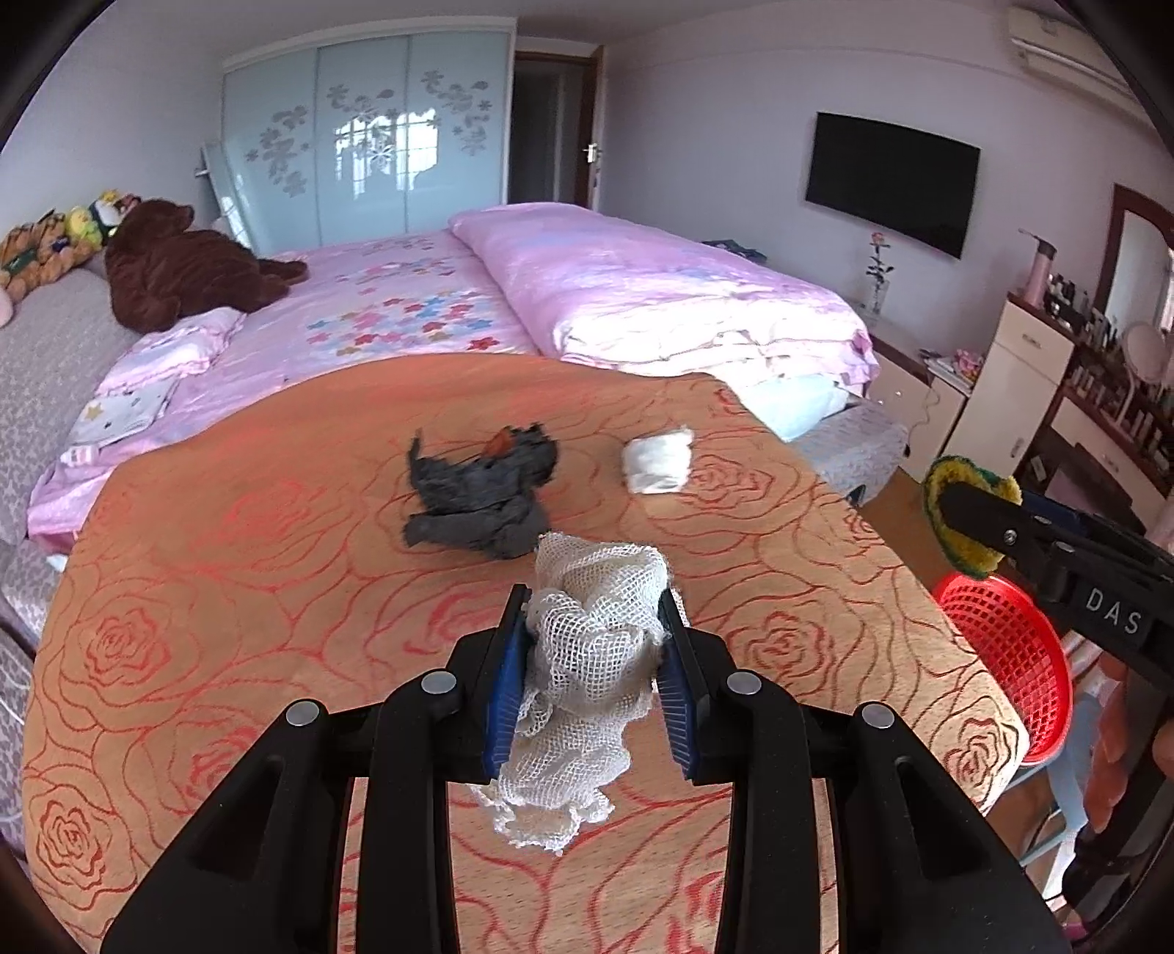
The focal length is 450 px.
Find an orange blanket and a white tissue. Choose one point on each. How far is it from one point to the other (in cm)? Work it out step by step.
Orange blanket: pixel (242, 571), depth: about 20.2 cm
White tissue: pixel (658, 461), depth: about 28.1 cm
Gap across the image: about 25.1 cm
Depth gap = 28.1 - 20.2 = 7.9 cm
Total distance = sqrt(gap across the image^2 + depth gap^2) = sqrt(25.1^2 + 7.9^2) = 26.3 cm
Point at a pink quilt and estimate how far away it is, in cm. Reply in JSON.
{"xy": [417, 293], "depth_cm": 102.6}
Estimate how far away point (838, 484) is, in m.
1.009
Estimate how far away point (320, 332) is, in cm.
84.7
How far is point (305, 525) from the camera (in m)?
0.236
